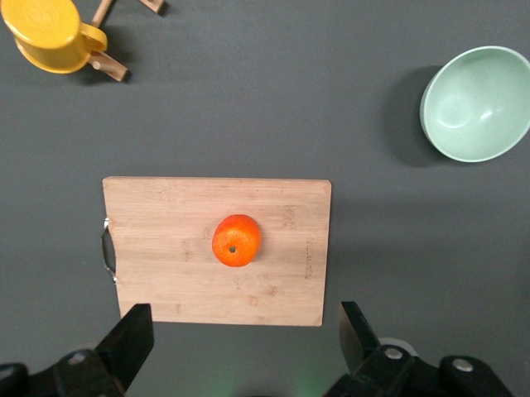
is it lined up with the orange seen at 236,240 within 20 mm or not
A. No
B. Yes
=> A. No
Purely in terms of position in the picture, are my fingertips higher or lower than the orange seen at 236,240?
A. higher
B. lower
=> B. lower
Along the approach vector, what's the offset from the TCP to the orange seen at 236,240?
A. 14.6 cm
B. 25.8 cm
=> B. 25.8 cm
